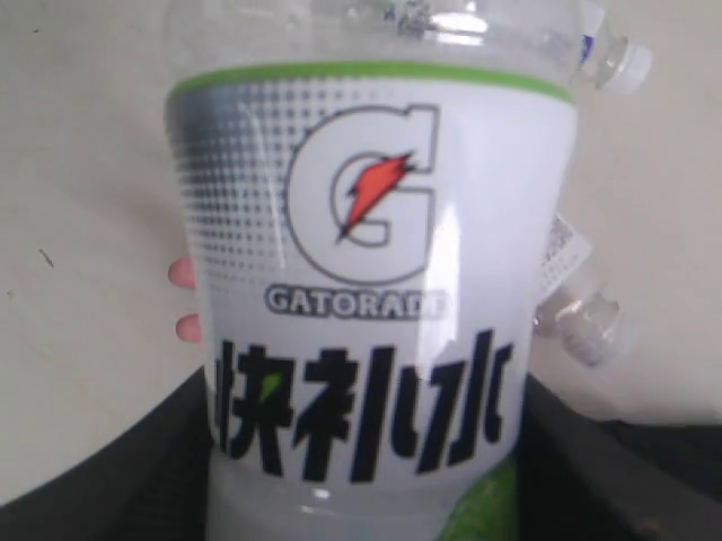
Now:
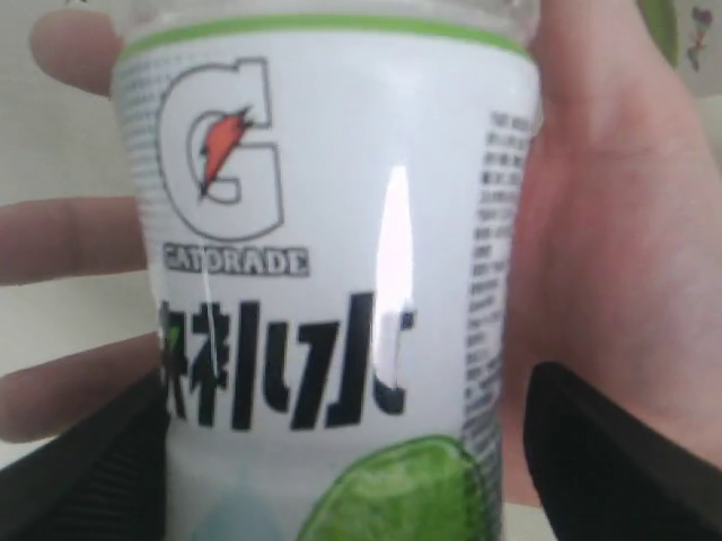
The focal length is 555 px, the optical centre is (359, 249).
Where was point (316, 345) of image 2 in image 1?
moved
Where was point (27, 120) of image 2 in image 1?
[139, 221]
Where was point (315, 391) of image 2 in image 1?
moved
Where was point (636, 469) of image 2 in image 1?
on the gripper
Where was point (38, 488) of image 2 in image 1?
on the gripper
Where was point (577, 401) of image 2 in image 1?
on the gripper
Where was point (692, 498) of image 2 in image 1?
on the gripper
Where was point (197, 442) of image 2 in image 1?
moved
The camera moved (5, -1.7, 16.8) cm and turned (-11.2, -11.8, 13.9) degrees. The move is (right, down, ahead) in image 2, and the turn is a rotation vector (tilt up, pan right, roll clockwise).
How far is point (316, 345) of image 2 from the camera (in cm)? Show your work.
Same point in image 1: it moved, so can't triangulate
Depth ≈ 7.6 cm
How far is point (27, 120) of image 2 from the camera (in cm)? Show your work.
Same point in image 1: (139, 221)
Lens distortion: small
Corrected for the turn = (139, 221) rotated by (11.2, 11.8, -13.9) degrees = (246, 154)
Shift in x = 246 - 27 = 219 px
Pixels from centre = 246 - 359 = -113 px
Depth = (focal length × move right - pixels from centre × move ahead) / shift = (555 × 5 - (-113) × 16.8) / 219 = (2775 - (-1898.4)) / 219 = 4673.4 / 219 = 21.3 cm
